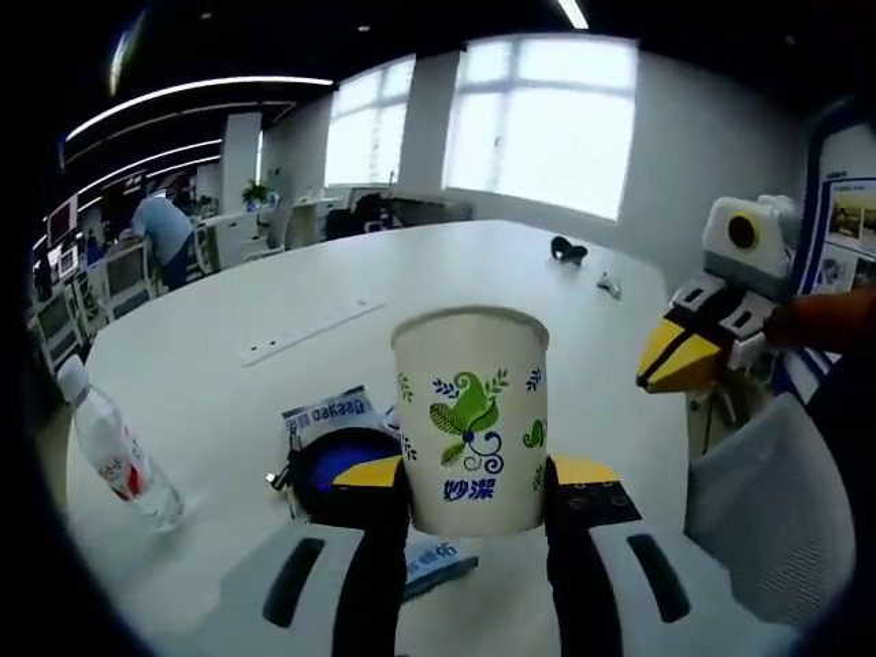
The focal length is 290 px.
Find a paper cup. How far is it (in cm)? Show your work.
Location: (470, 363)
Endpoints: (400, 424), (545, 419)
Size in pixels = √((545 - 400)² + (424 - 419)²) = 145 px
Real size ≈ 5.2 cm
Distance = focal length × real size / size in pixels = 290 × 5.2 / 145 = 10.4 cm
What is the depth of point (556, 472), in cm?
8.9
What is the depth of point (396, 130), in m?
2.684
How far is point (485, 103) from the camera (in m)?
2.054
